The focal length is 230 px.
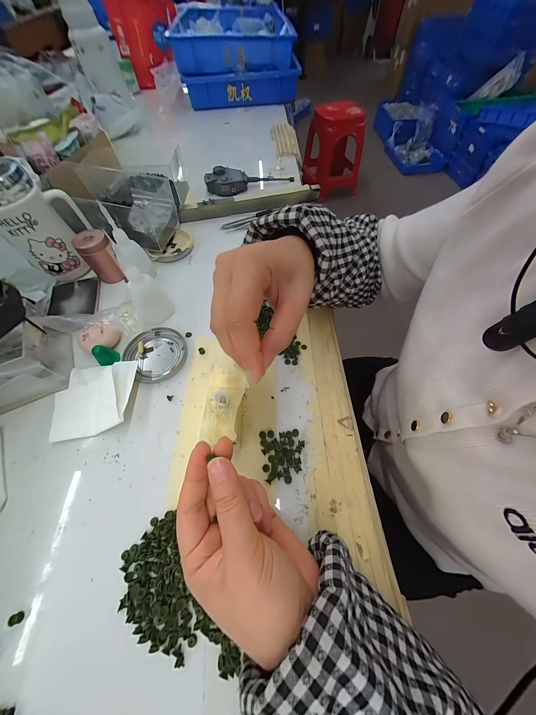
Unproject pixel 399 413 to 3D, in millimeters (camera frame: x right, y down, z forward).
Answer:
(154, 66, 271)

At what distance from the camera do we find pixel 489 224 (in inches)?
7.48

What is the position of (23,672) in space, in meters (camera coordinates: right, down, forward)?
(-0.184, 0.236, 0.174)

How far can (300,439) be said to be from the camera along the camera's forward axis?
0.250 metres

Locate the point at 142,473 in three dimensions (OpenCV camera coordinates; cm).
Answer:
(-12.9, 11.9, 23.8)

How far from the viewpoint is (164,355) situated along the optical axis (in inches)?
11.96

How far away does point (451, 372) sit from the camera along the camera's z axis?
209 millimetres

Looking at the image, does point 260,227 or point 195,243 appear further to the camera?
point 195,243

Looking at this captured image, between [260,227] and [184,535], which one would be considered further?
[260,227]

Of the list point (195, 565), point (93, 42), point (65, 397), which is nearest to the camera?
point (195, 565)

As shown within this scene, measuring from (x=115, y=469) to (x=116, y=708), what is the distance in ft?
0.532

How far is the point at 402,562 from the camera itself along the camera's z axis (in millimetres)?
364

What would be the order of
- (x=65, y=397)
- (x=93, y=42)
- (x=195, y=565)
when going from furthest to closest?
(x=93, y=42) > (x=65, y=397) > (x=195, y=565)

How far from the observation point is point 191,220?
0.451 m

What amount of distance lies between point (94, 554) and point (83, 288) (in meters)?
0.351

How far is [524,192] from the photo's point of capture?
0.173 meters

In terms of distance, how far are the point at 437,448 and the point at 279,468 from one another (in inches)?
5.81

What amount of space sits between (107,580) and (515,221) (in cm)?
44.1

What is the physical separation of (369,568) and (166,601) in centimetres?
16.8

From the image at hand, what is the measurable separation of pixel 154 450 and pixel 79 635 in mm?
139

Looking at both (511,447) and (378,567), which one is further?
(378,567)

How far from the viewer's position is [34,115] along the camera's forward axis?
47.6 centimetres

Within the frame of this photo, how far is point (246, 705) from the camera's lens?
0.110 m
